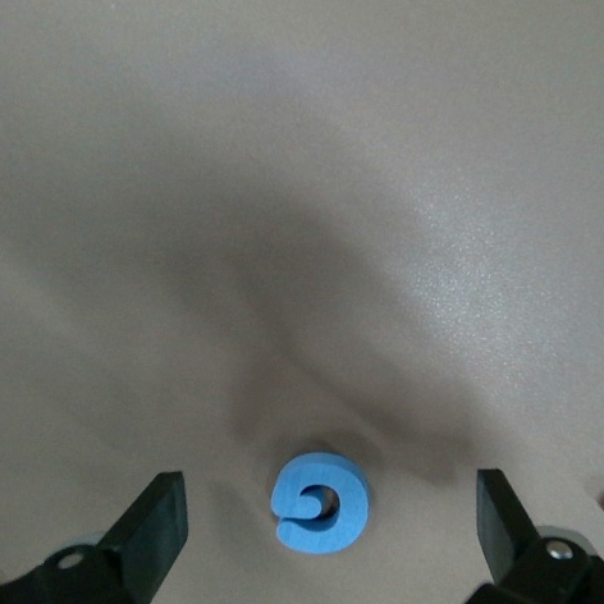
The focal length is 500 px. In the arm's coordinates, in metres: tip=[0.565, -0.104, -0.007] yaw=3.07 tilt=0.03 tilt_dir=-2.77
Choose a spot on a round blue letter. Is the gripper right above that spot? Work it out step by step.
Round blue letter: pixel (320, 503)
Going straight down, the gripper lands at: (332, 479)
Offset right in the picture: about -0.004 m
Offset up in the picture: about -0.005 m
Picture right, in the arm's axes = (cos(yaw), sin(yaw)) = (cos(3.07), sin(3.07)) = (-0.997, 0.072)
Picture up, in the arm's axes = (-sin(yaw), cos(yaw)) = (-0.072, -0.997)
Move = offset right * picture right + offset up * picture up = -0.004 * (-0.997, 0.072) + (-0.005) * (-0.072, -0.997) = (0.004, 0.005) m
Target = tip + move = (0.565, -0.104) + (0.004, 0.005) = (0.569, -0.099) m
Length of the move = sqrt(0.004^2 + 0.005^2) = 0.006 m
Lined up (within 0.02 m)? 0.006 < 0.02, so yes
